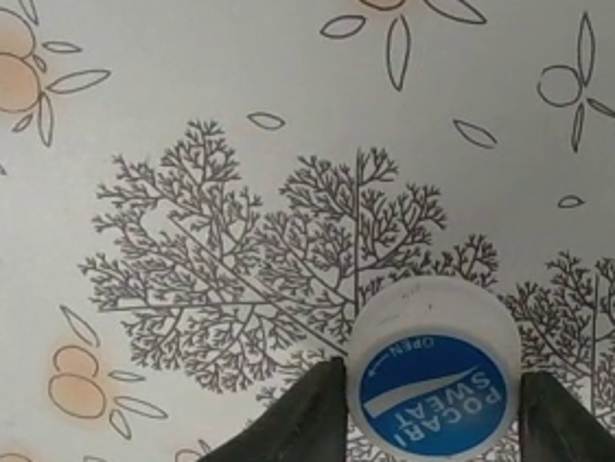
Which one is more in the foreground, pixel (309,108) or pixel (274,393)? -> pixel (309,108)
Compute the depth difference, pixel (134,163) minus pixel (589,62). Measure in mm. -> 20
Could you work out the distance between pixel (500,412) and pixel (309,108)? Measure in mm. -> 57
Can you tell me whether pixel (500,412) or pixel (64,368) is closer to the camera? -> pixel (500,412)
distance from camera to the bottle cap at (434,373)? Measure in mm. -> 133
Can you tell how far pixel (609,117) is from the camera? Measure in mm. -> 130
